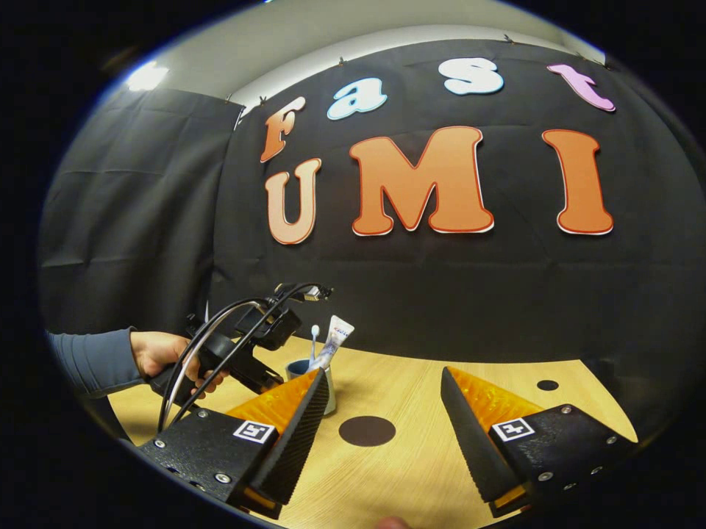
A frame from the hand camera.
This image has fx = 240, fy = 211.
| measured depth of the surface at x=431, y=408 | 33.8 centimeters |
| camera-to-surface at x=327, y=245 distance | 69.1 centimeters |
| the surface at x=314, y=253 range from camera | 72.2 centimeters |
| the surface at x=359, y=198 minus the surface at x=443, y=224 depth | 11.9 centimeters |
| distance camera to the surface at x=344, y=206 | 64.4 centimeters |
| distance camera to the surface at x=418, y=153 | 50.4 centimeters |
